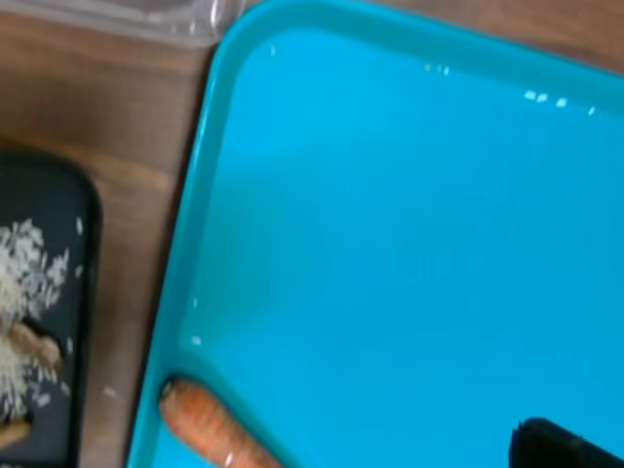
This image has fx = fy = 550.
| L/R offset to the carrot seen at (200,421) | 0.023 m to the left. |
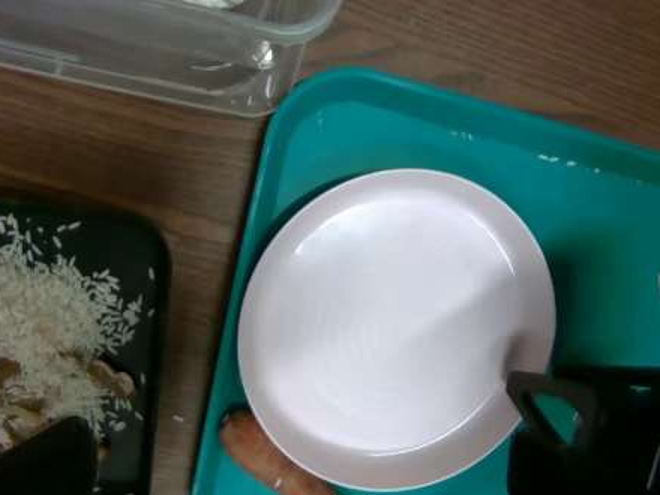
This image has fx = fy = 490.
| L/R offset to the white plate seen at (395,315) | 0.053 m to the right. |
